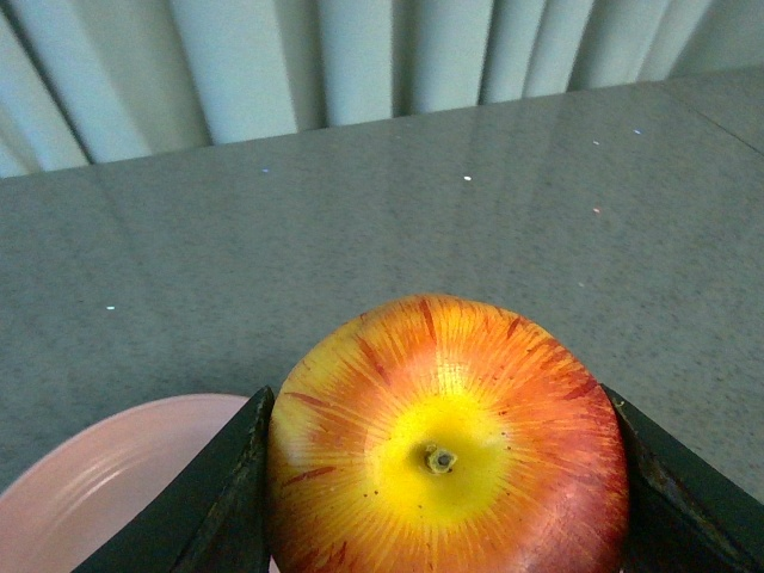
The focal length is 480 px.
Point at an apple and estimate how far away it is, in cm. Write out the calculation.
Pixel: (442, 438)
Endpoints: (270, 433), (618, 433)
Size in the image = 618 - 270 = 348 px
True size ~ 6.0 cm
Distance from the camera = focal length * true size / size in the image = 480 * 6.0 / 348 = 8.3 cm
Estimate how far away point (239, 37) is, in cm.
42.3
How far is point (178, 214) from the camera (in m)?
0.428
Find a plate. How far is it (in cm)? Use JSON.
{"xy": [80, 494], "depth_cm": 24.8}
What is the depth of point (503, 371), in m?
0.081
